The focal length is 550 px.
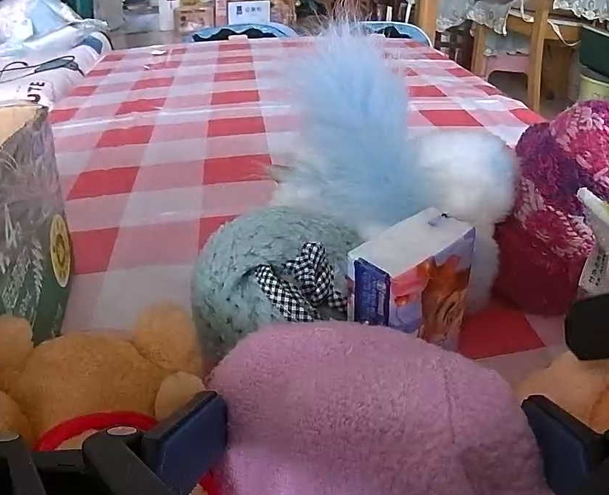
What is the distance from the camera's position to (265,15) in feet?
12.178

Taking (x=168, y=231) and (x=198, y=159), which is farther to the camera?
(x=198, y=159)

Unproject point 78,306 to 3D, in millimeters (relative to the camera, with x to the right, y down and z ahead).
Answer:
(-128, 31, 286)

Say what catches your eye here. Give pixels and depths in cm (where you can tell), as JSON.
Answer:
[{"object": "pink fleece hat", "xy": [377, 428], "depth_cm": 11.7}, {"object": "orange teddy bear", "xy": [72, 371]}, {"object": "tissue pack", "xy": [407, 282]}, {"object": "blue-white fluffy toy", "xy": [364, 130]}, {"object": "red-checked tablecloth", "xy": [174, 117], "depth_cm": 55.7}, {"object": "teal knitted hat", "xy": [254, 276]}]

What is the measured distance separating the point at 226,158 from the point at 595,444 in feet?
1.325

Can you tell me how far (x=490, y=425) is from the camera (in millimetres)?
112

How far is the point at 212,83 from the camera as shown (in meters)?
0.672

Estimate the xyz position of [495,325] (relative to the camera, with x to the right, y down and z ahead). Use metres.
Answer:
(0.096, 0.039, 0.260)

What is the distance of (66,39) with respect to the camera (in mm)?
1456

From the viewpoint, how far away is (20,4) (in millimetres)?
1500

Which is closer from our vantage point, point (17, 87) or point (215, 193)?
point (215, 193)

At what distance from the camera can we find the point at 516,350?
0.804ft

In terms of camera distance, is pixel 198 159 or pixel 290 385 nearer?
pixel 290 385

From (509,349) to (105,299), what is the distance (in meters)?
0.217

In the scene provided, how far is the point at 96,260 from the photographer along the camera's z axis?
325mm

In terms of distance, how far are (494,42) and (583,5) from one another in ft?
1.663

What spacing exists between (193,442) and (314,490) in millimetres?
30

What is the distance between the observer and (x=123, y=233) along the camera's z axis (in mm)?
353
